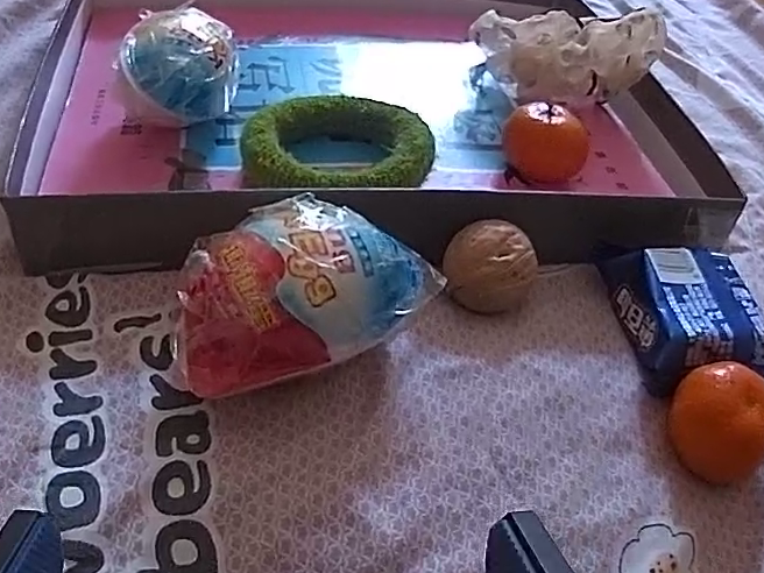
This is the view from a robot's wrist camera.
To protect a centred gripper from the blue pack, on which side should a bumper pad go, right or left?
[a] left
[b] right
b
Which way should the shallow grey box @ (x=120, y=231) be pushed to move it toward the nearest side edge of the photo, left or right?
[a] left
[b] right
a
